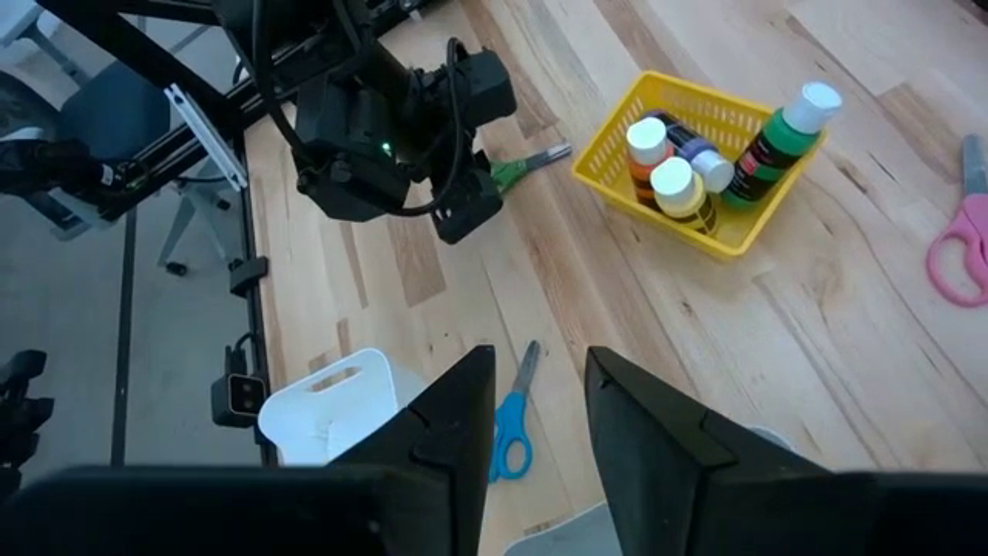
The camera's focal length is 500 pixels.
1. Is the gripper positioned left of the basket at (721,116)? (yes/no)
Yes
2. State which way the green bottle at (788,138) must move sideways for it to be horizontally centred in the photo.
Left
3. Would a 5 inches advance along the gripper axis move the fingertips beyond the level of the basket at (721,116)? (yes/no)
No
